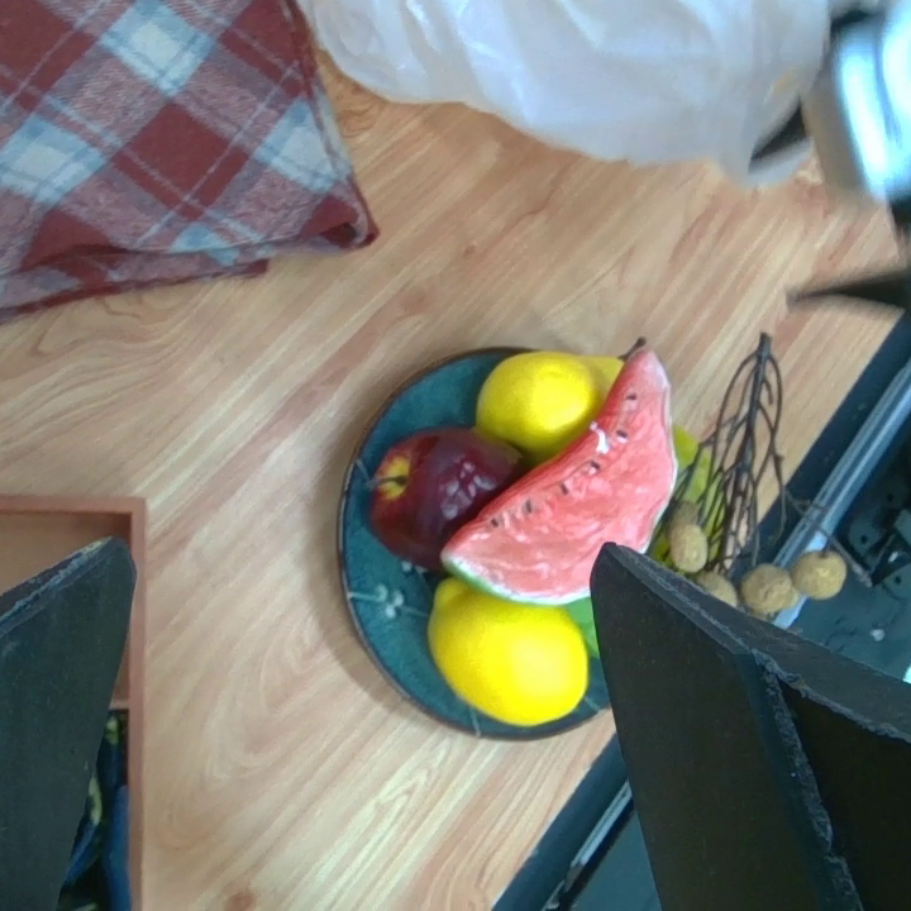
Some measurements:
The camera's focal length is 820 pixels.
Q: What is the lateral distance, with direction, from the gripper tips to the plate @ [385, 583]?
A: right 10 mm
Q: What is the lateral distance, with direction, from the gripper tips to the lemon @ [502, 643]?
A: right 65 mm
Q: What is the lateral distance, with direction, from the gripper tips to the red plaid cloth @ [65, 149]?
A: left 142 mm
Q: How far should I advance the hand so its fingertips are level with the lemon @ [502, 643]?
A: ~103 mm
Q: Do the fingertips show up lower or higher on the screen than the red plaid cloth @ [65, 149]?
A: lower
